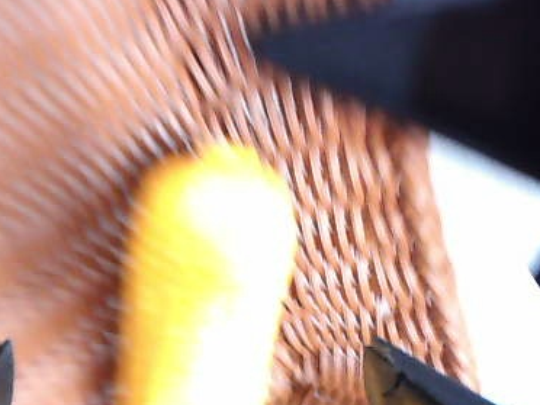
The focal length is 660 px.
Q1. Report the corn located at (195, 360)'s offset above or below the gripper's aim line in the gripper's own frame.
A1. 1.1 inches down.

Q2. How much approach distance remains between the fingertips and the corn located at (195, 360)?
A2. 1.8 inches.

